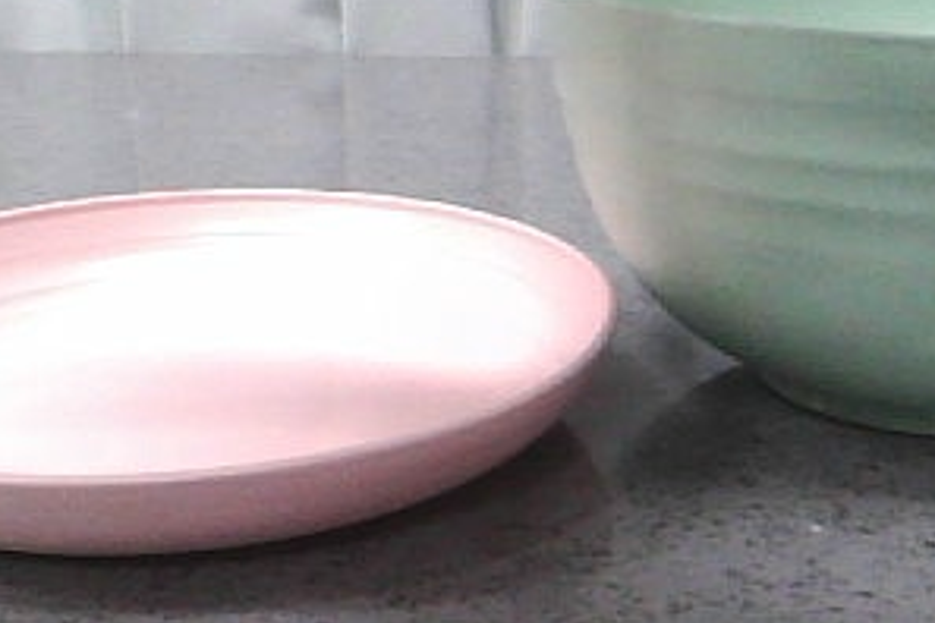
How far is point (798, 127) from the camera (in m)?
0.284
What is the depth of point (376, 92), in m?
0.841
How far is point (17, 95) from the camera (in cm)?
85.9
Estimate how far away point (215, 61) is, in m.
0.836
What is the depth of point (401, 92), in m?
0.840
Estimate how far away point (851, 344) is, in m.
0.310
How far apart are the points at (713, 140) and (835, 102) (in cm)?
2.8
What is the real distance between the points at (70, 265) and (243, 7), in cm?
44.4
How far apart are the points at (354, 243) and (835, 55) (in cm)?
19.5
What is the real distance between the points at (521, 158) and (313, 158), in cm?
11.7
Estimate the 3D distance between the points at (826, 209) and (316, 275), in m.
0.189
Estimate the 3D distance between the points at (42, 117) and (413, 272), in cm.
52.0
